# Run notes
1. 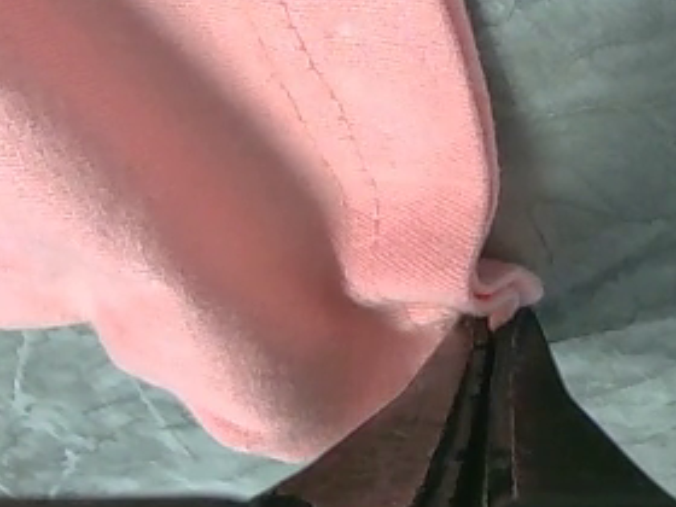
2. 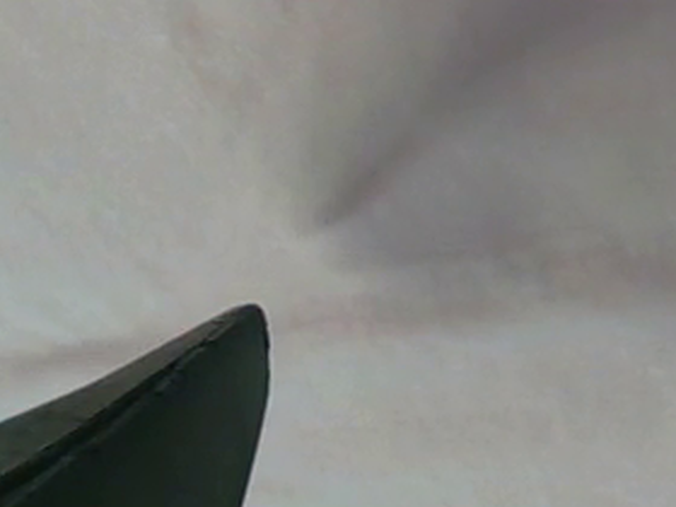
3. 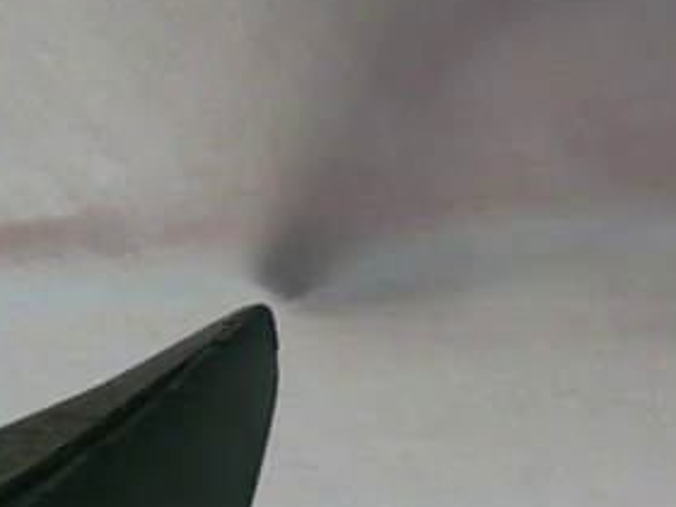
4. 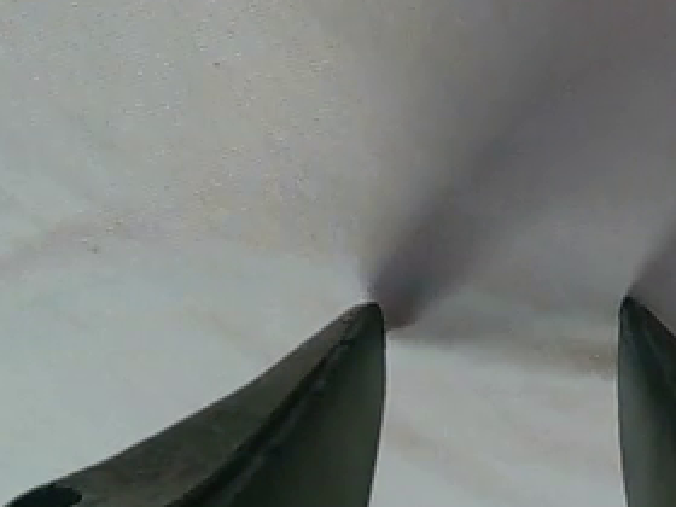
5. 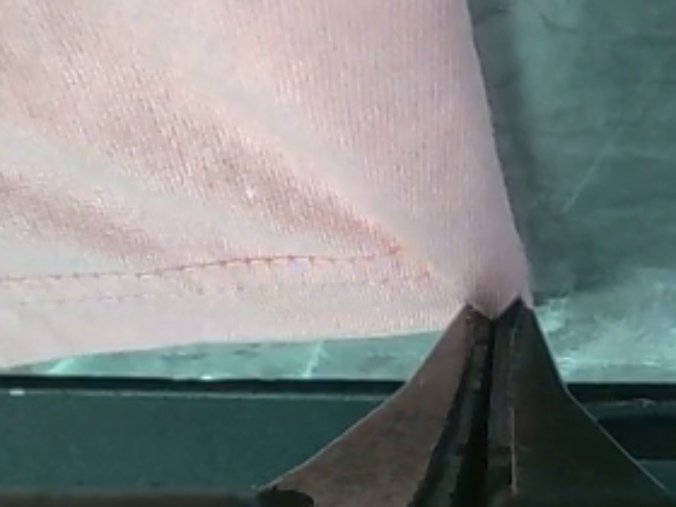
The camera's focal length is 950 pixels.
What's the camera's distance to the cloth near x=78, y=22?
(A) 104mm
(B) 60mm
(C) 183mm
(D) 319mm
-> (A) 104mm
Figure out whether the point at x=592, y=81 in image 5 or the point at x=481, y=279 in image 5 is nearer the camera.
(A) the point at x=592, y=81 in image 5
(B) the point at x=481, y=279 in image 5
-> (A) the point at x=592, y=81 in image 5
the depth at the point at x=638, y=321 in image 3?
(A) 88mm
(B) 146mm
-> (B) 146mm
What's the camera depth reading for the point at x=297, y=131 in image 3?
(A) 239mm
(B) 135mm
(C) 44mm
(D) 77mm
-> (B) 135mm
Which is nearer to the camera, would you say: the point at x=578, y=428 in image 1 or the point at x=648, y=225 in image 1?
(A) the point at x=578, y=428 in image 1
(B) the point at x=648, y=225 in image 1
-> (A) the point at x=578, y=428 in image 1
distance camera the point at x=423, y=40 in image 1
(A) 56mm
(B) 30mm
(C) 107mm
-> (C) 107mm
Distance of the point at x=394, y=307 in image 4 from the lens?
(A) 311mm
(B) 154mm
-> (B) 154mm
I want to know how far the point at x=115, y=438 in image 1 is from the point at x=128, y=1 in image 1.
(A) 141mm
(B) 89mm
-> (A) 141mm
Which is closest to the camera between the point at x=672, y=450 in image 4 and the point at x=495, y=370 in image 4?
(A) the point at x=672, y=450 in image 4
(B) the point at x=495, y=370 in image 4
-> (A) the point at x=672, y=450 in image 4
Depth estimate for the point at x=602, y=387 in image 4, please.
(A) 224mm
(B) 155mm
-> (B) 155mm
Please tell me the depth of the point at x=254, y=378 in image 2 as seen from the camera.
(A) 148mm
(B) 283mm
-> (A) 148mm
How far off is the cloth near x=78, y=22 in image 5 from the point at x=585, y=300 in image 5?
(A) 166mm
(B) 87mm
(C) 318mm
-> (B) 87mm
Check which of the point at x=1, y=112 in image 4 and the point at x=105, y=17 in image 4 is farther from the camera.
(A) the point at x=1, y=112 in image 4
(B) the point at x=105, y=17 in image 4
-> (A) the point at x=1, y=112 in image 4
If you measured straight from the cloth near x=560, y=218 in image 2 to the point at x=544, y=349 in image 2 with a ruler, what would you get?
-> 29mm
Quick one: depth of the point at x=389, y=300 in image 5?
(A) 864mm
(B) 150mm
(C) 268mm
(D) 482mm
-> (B) 150mm
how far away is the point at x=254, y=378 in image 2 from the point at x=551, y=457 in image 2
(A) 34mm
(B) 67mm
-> (B) 67mm
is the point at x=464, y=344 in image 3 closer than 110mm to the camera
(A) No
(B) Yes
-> (A) No
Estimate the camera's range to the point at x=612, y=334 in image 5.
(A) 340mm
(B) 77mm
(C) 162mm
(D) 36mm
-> (C) 162mm
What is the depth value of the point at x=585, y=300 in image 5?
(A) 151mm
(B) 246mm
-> (A) 151mm
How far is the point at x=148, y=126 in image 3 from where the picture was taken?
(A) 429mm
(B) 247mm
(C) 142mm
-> (C) 142mm
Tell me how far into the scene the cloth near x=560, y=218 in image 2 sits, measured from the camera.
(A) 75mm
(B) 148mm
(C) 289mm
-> (B) 148mm
